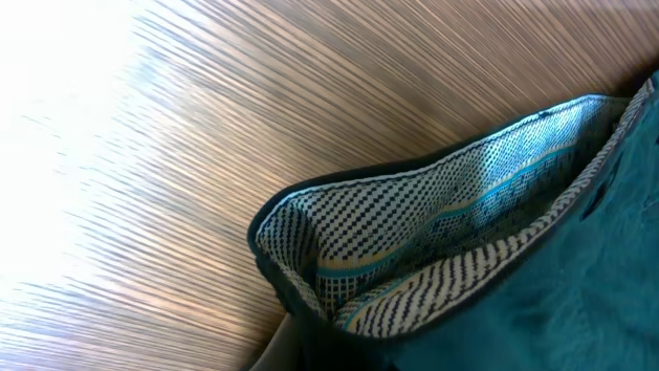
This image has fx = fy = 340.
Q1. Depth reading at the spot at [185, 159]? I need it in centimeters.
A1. around 13.1 centimetres

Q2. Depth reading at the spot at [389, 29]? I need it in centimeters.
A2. around 13.4 centimetres

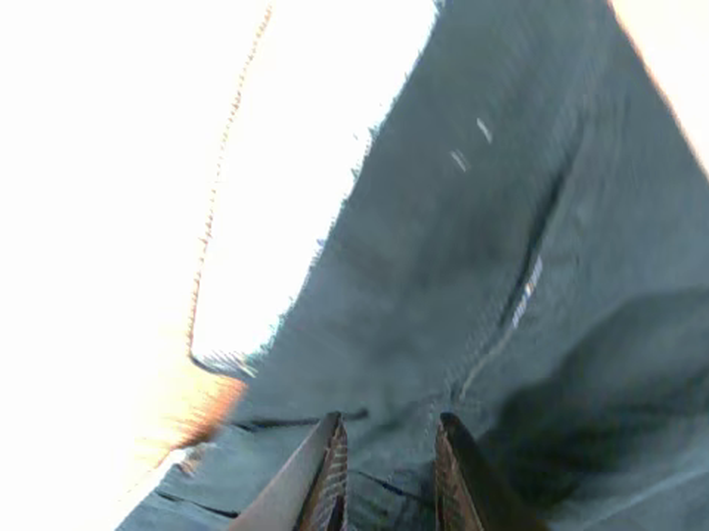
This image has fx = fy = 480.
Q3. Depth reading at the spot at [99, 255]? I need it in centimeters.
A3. around 16.5 centimetres

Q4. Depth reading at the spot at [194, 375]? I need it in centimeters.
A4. around 19.3 centimetres

